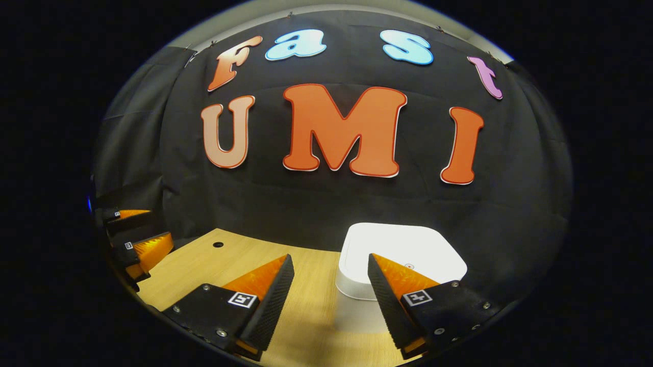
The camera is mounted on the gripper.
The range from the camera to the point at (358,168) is 45.7 cm.
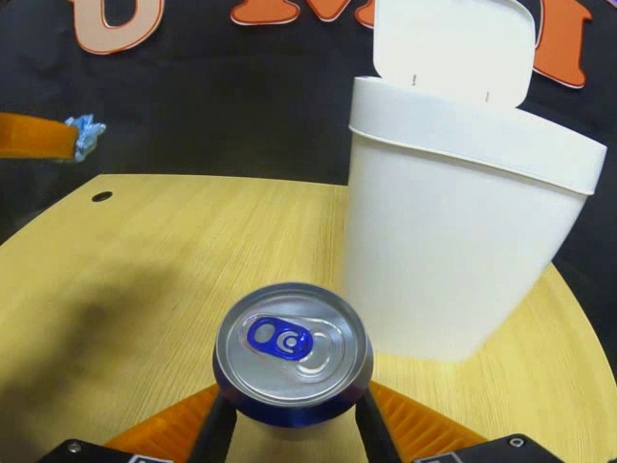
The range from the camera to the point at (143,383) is 17.9 cm.
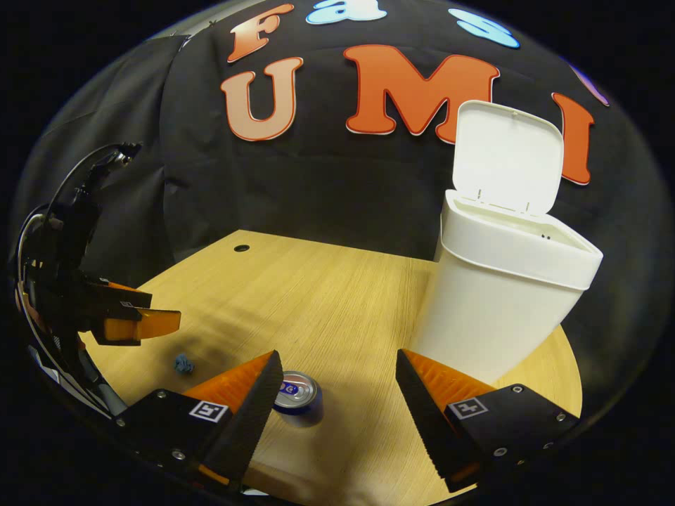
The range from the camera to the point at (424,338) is 27.6 cm.
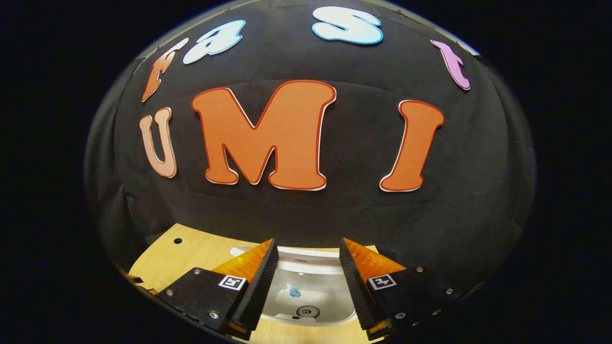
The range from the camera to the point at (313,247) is 56.1 cm.
